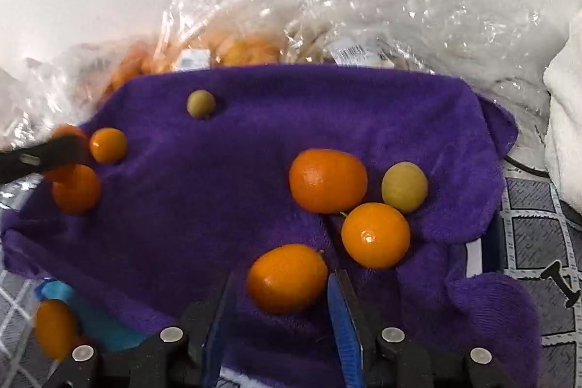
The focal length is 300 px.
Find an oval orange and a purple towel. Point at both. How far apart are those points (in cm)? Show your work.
Oval orange: pixel (287, 278), depth ≈ 11.3 cm
Purple towel: pixel (188, 211), depth ≈ 19.1 cm
Difference in the image plane ≈ 6.7 cm
Depth difference = 19.1 − 11.3 = 7.8 cm
Distance = √(difference in the image plane² + depth difference²) = √(6.7² + 7.8²) = 10.3 cm
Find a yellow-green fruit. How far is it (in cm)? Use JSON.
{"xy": [404, 188], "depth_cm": 14.5}
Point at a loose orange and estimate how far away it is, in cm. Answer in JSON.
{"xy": [54, 328], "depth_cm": 13.1}
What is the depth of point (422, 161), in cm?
17.7
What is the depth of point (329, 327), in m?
0.128
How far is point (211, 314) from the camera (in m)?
0.088
